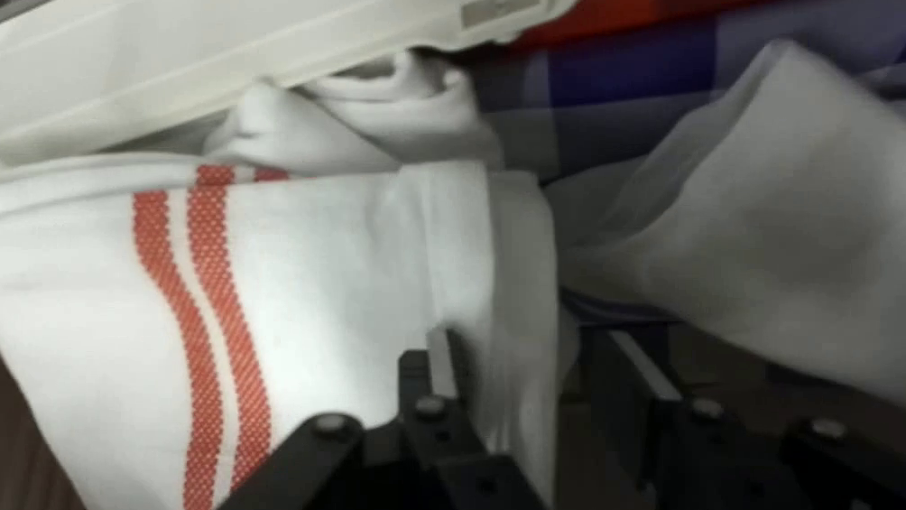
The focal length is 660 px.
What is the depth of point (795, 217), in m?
0.183
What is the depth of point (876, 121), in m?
0.169
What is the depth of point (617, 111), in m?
0.195
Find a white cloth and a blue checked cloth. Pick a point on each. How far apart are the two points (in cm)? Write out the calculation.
White cloth: at (798, 237), depth ~ 18.6 cm
Blue checked cloth: at (586, 102), depth ~ 19.6 cm
Difference in the image plane ~ 7.0 cm
Depth difference = 19.6 - 18.6 = 1.0 cm
Straight-line distance = sqrt(difference in the image plane**2 + depth difference**2) = sqrt(7.0**2 + 1.0**2) = 7.1 cm
